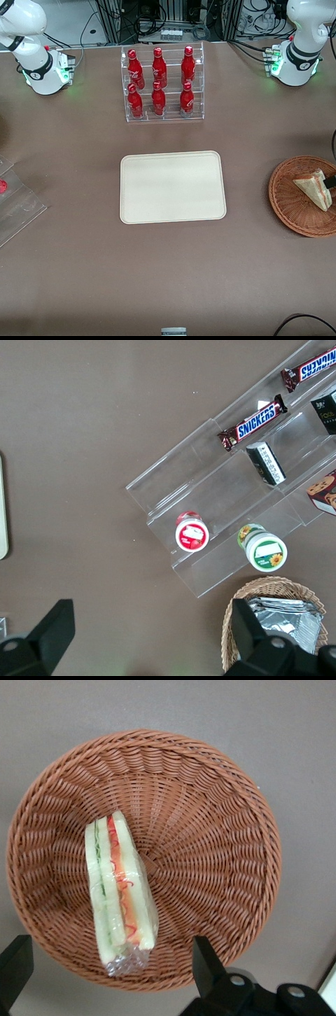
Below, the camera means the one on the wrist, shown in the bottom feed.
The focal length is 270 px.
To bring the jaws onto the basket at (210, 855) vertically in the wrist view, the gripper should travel two centimetres up.
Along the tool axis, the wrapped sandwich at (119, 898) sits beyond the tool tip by nine centimetres.
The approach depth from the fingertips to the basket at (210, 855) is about sixteen centimetres.
